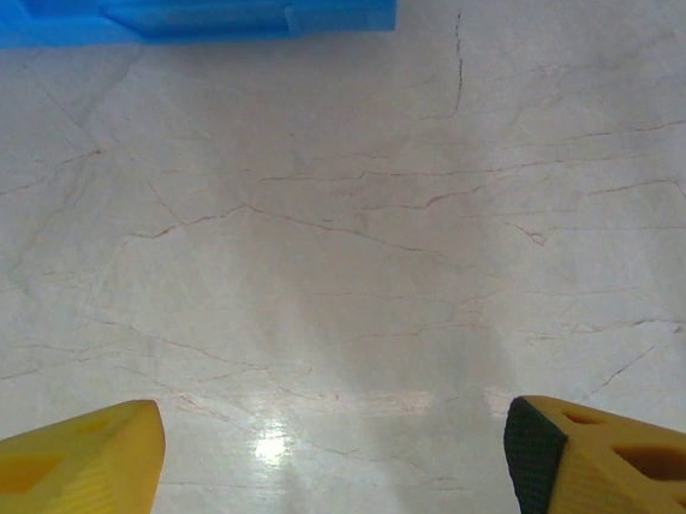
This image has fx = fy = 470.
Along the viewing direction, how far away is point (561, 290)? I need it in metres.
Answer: Around 0.23 metres
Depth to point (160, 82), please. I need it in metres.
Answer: Around 0.23 metres
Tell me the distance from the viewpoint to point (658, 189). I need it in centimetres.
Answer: Around 22 centimetres
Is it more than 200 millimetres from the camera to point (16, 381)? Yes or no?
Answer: Yes
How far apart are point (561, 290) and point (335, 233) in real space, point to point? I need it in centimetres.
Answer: Around 11 centimetres
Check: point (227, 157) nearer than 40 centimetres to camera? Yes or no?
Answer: Yes
